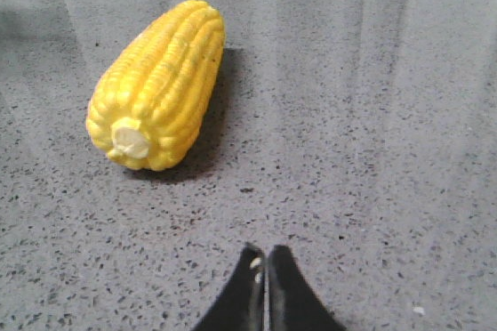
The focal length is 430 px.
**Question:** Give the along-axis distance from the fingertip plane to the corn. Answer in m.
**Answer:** 0.08

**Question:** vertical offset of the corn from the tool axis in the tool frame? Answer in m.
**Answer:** up: 0.03

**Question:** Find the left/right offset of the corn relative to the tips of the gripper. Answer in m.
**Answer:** left: 0.05

